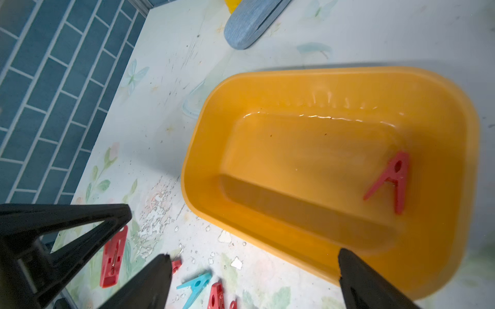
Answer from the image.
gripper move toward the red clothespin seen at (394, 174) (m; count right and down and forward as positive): [0.139, -0.001, 0.083]
